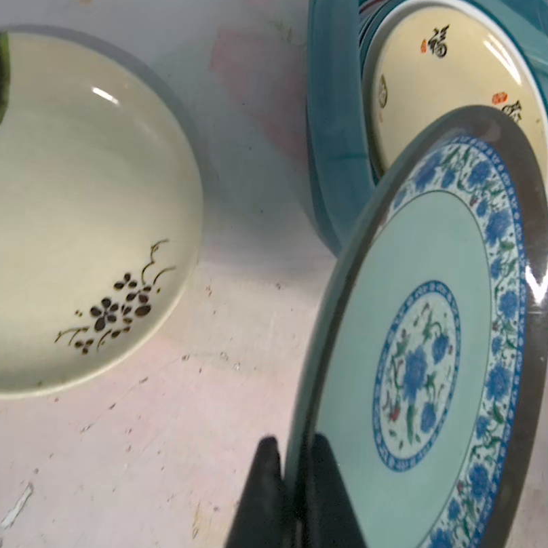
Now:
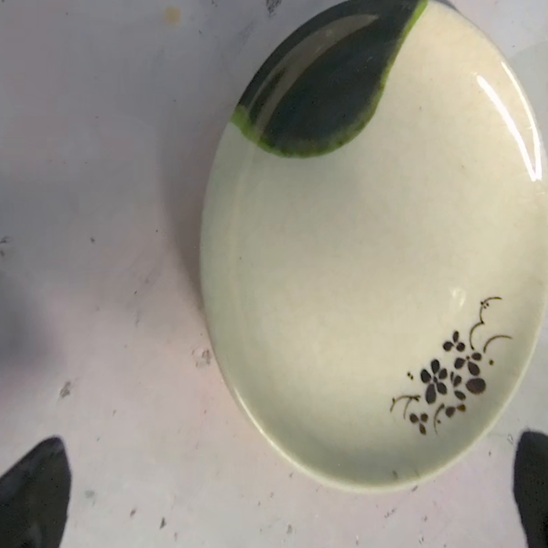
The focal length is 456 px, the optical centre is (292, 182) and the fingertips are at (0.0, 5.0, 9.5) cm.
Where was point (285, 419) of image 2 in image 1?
out of view
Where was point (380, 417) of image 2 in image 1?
[43, 347]
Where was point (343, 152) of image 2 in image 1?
out of view
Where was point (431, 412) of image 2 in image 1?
[98, 337]
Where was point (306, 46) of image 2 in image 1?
out of view
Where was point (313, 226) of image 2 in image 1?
out of view
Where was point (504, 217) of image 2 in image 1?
[157, 176]
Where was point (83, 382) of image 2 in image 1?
out of view
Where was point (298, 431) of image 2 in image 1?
out of view
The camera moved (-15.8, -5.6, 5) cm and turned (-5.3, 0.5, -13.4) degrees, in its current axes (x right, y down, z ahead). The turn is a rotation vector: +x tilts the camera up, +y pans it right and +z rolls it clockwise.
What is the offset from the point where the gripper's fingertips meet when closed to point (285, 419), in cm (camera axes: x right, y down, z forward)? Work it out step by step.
Match in image 1: out of view, so can't triangulate
Depth ~ 14.0 cm
Right of the camera ~ -0.2 cm
Down from the camera ~ 6.8 cm
From the fingertips = (right, down, depth) - fingertips = (-0.2, 6.8, 14.0) - (0.0, 5.0, 9.5) = (-0.2, 1.8, 4.5) cm
If I closed now, would that point be between the fingertips? no
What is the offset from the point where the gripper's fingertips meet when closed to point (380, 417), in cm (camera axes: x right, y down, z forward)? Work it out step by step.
Match in image 1: (43, 347)
Lens distortion: small
Corrected for the turn = (43, 347) rotated by (5.3, -0.5, 13.4) degrees = (17, 241)
Shift in x = 17 - 380 = -363 px
Pixels from centre = 17 - 292 = -275 px
Depth = (focal length * move right - pixels from centre * move ahead) / shift = (456 * (-15.8) - (-275) * 5) / (-363) = (-7204.8 - (-1375)) / (-363) = -5829.8 / (-363) = 16.1 cm
Right of the camera ~ 3.1 cm
Down from the camera ~ 7.7 cm
From the fingertips = (right, down, depth) - fingertips = (3.1, 7.7, 16.1) - (0.0, 5.0, 9.5) = (3.1, 2.7, 6.6) cm
If I closed now, would that point be between the fingertips? no
